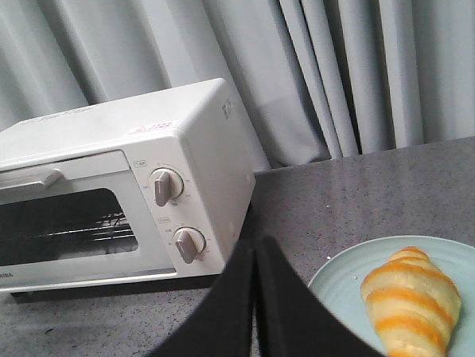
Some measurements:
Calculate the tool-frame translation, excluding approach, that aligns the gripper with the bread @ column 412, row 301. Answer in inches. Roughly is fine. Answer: right by 5 in, then down by 6 in
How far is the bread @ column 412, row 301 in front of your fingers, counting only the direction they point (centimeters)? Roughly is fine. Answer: around 17 cm
